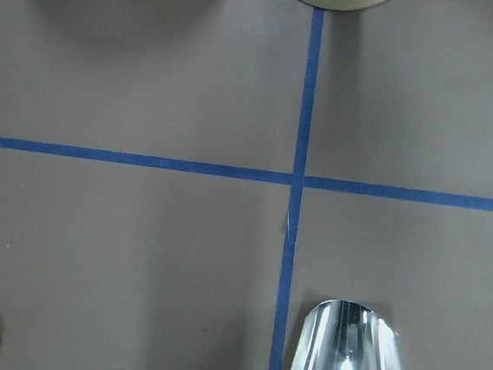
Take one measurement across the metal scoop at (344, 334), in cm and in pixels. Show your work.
Actual size ≈ 7.6 cm
Opposite edges: (300, 334), (398, 334)
Size in pixels = 398 - 300 = 98 px
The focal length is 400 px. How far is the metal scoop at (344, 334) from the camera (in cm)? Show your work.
Depth = focal length × actual size / size in pixels = 400 × 7.6 / 98 = 31.0 cm
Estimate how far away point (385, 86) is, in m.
0.350
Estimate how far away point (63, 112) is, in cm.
38.7
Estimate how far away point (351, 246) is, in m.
0.339
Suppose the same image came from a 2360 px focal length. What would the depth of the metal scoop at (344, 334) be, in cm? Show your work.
Depth = focal length × actual size / size in pixels = 2360 × 7.6 / 98 = 183.0 cm
